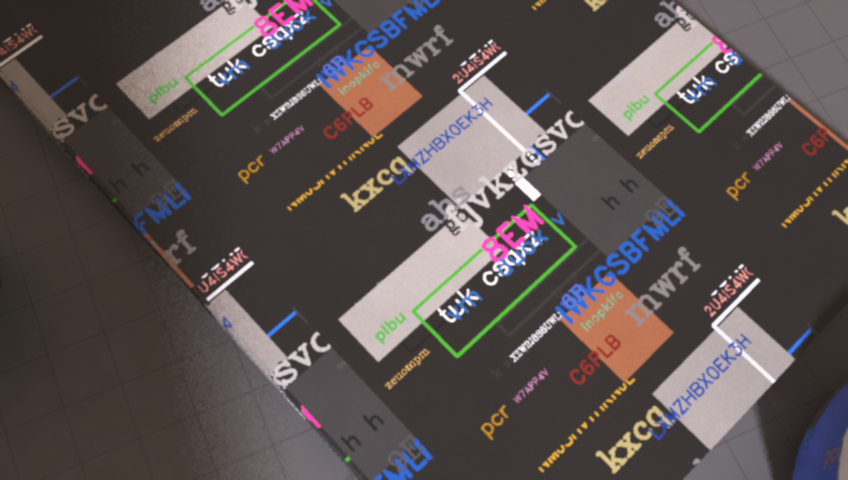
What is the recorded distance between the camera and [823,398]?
0.788 ft

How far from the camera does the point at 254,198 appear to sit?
240mm

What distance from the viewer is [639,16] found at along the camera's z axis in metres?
0.262

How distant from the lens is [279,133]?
24.6 cm

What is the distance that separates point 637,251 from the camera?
23.7 centimetres

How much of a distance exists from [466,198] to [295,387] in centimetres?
6.4

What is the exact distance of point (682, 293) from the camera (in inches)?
9.17

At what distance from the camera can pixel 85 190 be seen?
257mm

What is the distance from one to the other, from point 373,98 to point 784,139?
0.109 meters

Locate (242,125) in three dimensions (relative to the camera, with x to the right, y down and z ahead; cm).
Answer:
(-4.7, -3.0, 24.7)

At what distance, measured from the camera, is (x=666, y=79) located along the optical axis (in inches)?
10.02

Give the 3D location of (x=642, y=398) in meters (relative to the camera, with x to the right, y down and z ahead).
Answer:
(0.051, 0.037, 0.223)

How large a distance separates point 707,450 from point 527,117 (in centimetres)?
9.5

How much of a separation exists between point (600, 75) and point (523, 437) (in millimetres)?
100

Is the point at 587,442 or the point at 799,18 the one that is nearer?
the point at 587,442

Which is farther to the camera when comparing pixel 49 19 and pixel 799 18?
pixel 799 18

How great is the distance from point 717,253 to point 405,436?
0.090m

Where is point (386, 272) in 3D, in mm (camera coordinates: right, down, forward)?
(-9, 8, 233)

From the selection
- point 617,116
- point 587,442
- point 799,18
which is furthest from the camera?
point 799,18

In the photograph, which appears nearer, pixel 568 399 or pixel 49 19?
pixel 568 399

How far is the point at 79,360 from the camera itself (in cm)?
24.0

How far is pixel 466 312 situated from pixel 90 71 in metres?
0.119

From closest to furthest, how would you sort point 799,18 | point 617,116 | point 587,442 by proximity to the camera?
point 587,442
point 617,116
point 799,18
